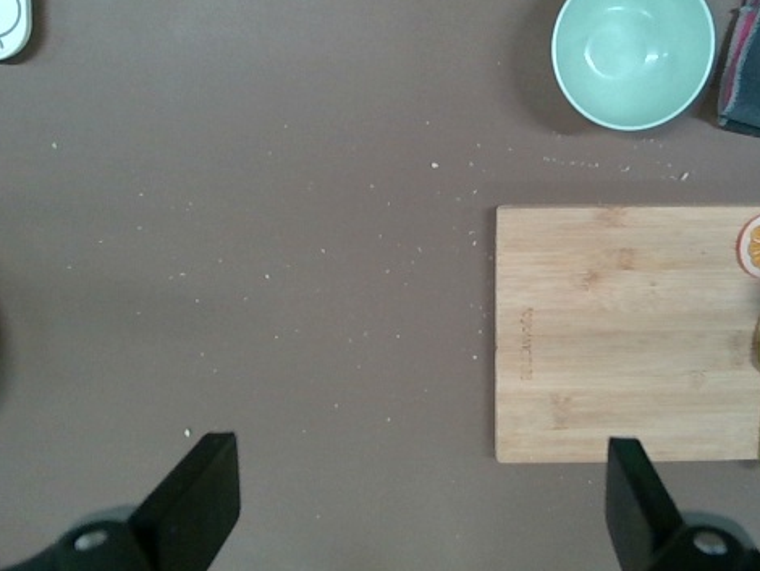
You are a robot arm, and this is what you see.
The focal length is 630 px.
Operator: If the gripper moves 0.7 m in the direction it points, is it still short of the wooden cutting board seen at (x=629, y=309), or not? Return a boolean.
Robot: False
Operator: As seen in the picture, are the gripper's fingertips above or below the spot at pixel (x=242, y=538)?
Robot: Above
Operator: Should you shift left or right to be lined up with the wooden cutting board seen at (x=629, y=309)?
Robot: Right
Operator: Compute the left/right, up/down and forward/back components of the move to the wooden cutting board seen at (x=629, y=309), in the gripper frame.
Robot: Right: 0.153 m / down: 0.058 m / forward: 0.371 m
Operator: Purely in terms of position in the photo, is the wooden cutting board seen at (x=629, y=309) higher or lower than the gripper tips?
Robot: Higher
